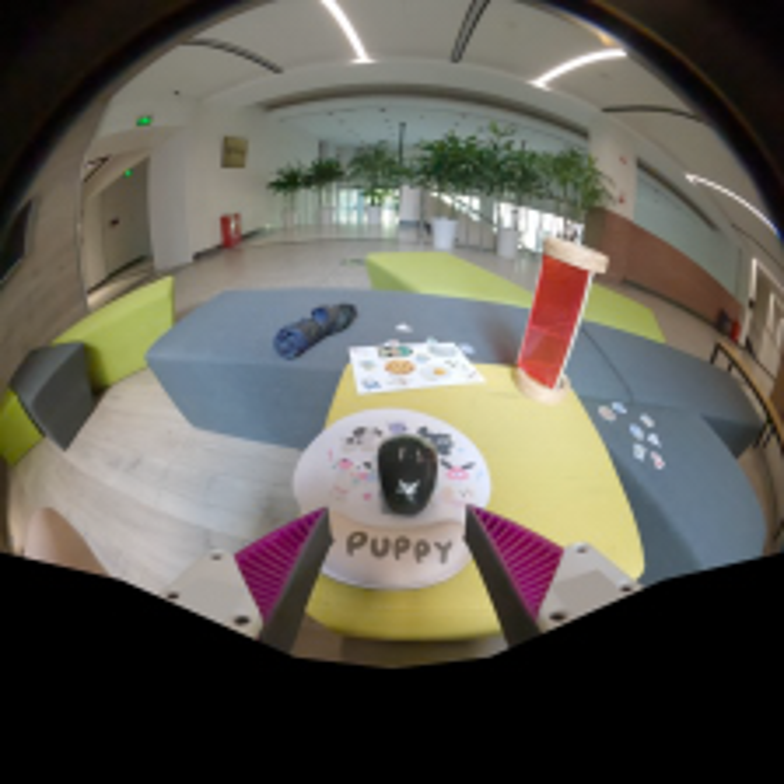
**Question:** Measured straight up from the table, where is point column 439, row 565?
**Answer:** about 1.9 centimeters

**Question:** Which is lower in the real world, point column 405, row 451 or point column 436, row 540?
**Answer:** point column 436, row 540

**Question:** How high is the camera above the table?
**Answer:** about 28.1 centimeters

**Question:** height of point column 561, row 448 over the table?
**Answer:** about 0.0 centimeters

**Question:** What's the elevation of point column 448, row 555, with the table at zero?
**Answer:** about 2.0 centimeters

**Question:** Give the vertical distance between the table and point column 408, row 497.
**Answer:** about 2.9 centimeters

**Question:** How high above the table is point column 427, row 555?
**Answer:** about 2.1 centimeters

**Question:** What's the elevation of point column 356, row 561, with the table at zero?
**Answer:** about 1.5 centimeters

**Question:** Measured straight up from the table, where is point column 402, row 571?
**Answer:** about 1.7 centimeters

